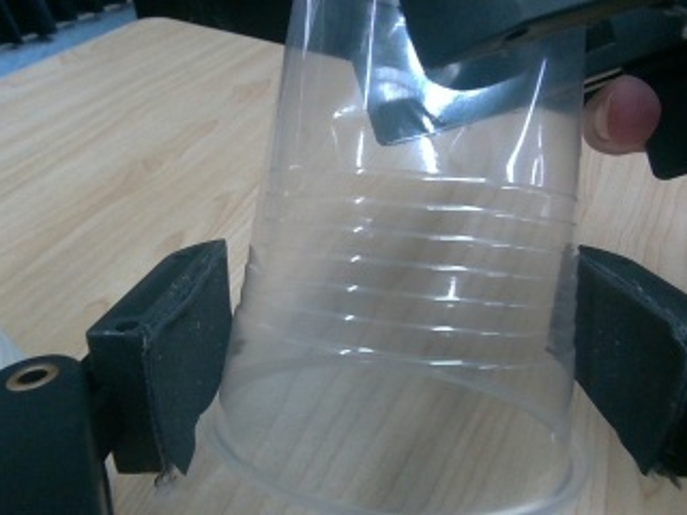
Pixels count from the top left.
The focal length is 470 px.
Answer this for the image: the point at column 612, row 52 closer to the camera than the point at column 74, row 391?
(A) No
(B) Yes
(A)
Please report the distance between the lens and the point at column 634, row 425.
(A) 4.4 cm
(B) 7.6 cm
(B)
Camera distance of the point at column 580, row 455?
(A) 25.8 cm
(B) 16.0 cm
(B)
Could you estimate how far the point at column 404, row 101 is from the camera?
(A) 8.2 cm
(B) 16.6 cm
(A)
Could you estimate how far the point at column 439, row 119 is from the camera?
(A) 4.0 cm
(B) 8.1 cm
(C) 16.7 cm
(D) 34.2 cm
(B)
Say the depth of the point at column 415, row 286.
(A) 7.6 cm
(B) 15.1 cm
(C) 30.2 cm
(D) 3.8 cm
(A)
